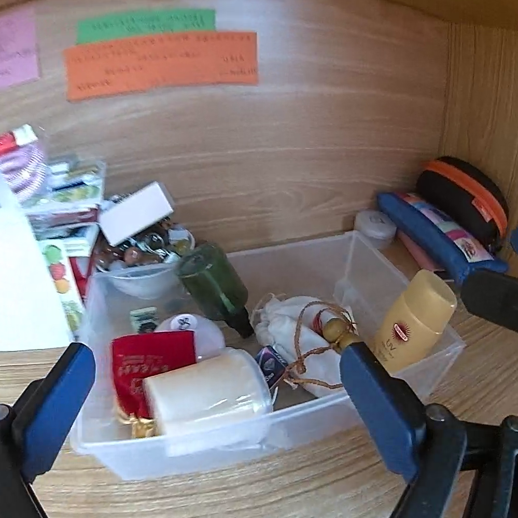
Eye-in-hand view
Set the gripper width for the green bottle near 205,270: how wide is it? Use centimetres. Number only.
3.9

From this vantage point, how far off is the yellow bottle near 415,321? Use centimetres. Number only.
18.5

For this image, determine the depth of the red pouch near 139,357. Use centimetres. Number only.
22.1

